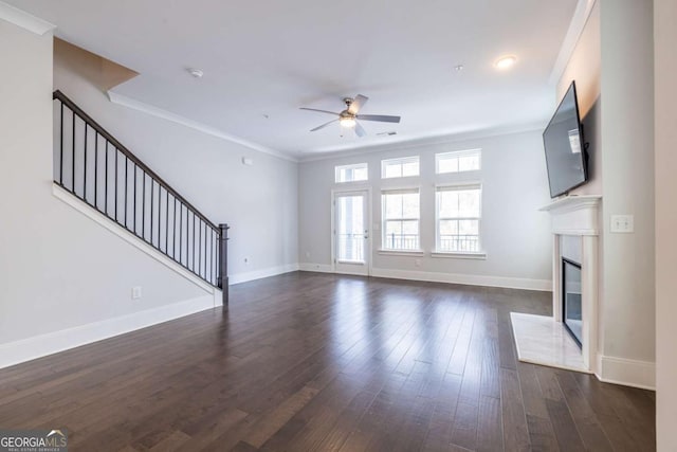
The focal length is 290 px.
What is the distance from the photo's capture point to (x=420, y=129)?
5.43 m

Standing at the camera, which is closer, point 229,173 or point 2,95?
point 2,95

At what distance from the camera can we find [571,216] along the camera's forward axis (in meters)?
2.72

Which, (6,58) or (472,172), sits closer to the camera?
(6,58)

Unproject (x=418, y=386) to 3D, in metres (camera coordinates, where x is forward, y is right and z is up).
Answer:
(2.17, 0.59, -1.19)

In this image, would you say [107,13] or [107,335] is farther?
[107,335]

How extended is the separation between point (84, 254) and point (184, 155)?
8.16 ft

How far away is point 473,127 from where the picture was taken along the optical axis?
5328 millimetres

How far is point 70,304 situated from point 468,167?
248 inches

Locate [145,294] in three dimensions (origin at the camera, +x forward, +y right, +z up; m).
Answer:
(3.52, -2.32, -0.83)

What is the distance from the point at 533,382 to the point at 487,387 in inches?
16.0

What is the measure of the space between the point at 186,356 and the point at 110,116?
11.3 feet

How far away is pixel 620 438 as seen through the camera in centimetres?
164

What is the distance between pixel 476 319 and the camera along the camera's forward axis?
3674mm

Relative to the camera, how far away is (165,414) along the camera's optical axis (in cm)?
186

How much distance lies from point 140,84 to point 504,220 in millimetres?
6125

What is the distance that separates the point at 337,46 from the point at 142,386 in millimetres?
3395

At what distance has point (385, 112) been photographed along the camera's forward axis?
181 inches

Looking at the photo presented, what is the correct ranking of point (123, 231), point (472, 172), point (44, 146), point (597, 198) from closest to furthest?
point (597, 198) → point (44, 146) → point (123, 231) → point (472, 172)

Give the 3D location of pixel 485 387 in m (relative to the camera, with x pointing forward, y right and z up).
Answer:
(2.14, 1.07, -1.18)

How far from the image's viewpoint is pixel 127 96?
4.07m

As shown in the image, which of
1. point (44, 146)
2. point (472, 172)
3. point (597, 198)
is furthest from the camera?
point (472, 172)

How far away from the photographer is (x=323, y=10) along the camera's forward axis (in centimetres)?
242
